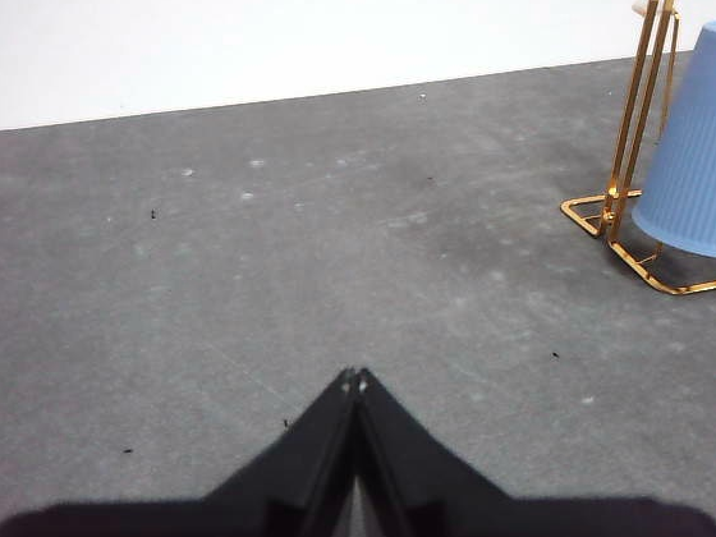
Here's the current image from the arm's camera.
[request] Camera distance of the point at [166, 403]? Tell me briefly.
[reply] Close to 290 mm.
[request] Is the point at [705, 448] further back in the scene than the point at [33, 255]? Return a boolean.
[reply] false
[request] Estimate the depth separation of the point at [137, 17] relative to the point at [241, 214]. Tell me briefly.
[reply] It's 163 mm deeper.
